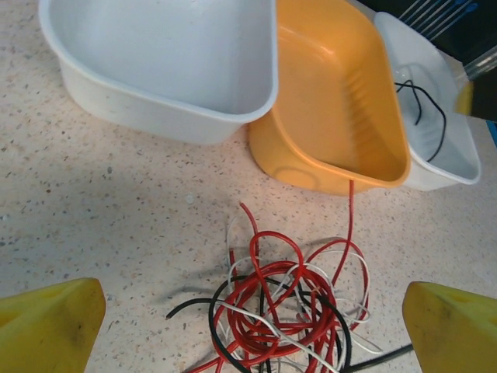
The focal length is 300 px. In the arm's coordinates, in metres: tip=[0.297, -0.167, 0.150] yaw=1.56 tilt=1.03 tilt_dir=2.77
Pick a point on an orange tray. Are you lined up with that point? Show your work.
Orange tray: at (331, 130)
Spot straight below the gripper: (148, 315)
Offset right in the picture ≈ 0.180 m
Offset up in the picture ≈ 0.209 m
Picture right, in the arm's axes = (cos(yaw), sin(yaw)) = (cos(1.56), sin(1.56)) = (0.011, 1.000)
Picture up, in the arm's axes = (-sin(yaw), cos(yaw)) = (-1.000, 0.011)
Move = offset right × picture right + offset up × picture up = 0.180 × (0.011, 1.000) + 0.209 × (-1.000, 0.011) = (-0.207, 0.182) m
New position = tip + move = (0.297, -0.167) + (-0.207, 0.182) = (0.090, 0.015) m
Length of the move = √((-0.207)² + 0.182²) = 0.276 m
Lined up (within 0.02 m)? 0.276 ≥ 0.02, so no
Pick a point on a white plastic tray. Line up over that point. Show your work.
White plastic tray: at (183, 70)
Spot straight below the gripper: (148, 315)
Offset right in the picture ≈ -0.002 m
Offset up in the picture ≈ 0.214 m
Picture right, in the arm's axes = (cos(yaw), sin(yaw)) = (cos(1.56), sin(1.56)) = (0.011, 1.000)
Picture up, in the arm's axes = (-sin(yaw), cos(yaw)) = (-1.000, 0.011)
Move = offset right × picture right + offset up × picture up = -0.002 × (0.011, 1.000) + 0.214 × (-1.000, 0.011) = (-0.214, 0.000) m
New position = tip + move = (0.297, -0.167) + (-0.214, 0.000) = (0.083, -0.167) m
Length of the move = √((-0.214)² + 0.000²) = 0.214 m
Already lined up (within 0.02 m)? 0.214 ≥ 0.02, so no
